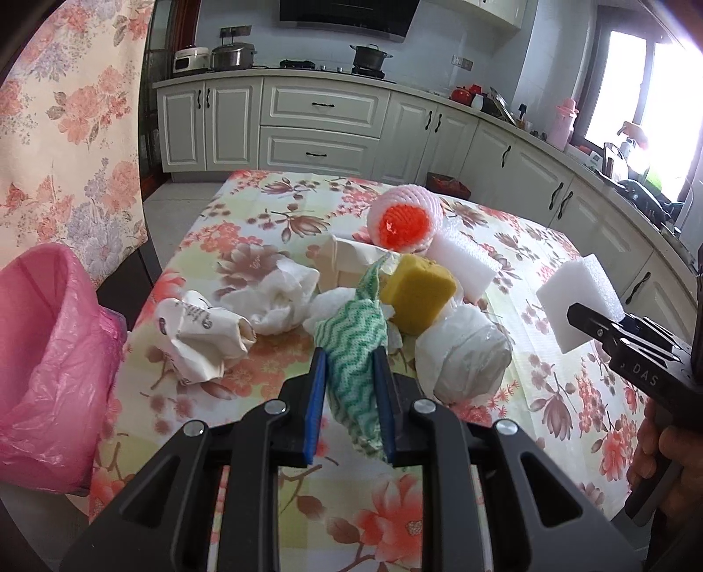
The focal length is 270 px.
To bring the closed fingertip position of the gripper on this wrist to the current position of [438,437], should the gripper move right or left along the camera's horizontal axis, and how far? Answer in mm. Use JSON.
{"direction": "right", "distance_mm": 24}

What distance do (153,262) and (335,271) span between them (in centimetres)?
68.6

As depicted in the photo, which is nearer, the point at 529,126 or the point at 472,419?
the point at 472,419

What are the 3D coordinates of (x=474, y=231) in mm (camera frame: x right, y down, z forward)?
(213, -99, 421)

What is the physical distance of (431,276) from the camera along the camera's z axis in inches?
8.11

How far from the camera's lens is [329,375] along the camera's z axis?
11.7 cm

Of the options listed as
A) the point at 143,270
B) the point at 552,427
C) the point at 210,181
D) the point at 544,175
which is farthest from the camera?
the point at 210,181

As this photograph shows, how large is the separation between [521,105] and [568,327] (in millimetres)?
1834

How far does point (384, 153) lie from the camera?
5.037ft

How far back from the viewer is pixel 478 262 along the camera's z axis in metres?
0.268

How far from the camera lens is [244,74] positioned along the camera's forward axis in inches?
43.54

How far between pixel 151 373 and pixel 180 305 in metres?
0.074

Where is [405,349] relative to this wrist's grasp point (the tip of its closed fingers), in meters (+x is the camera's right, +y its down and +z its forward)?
(0.050, 0.019, 0.106)

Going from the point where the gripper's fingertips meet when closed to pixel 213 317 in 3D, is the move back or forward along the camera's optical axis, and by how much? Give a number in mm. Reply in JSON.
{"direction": "forward", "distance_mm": 33}

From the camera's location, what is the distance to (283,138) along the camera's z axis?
144.0 cm

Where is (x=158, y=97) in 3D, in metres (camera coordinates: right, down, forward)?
(-1.241, -1.241, 1.081)

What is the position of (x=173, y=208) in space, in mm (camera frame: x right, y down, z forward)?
(-1102, -504, 1379)

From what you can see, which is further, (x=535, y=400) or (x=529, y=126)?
(x=529, y=126)

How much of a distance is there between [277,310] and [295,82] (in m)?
1.566

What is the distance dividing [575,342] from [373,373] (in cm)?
18.2

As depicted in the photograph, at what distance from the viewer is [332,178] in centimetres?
45.6

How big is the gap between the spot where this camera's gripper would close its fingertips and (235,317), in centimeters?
8.6

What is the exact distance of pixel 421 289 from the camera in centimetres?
21.2

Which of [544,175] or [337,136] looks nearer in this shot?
[544,175]

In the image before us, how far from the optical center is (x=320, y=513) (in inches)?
5.26

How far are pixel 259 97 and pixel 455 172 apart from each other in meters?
1.345

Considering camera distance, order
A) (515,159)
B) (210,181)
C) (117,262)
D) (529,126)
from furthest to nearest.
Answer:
(210,181) > (529,126) > (515,159) > (117,262)
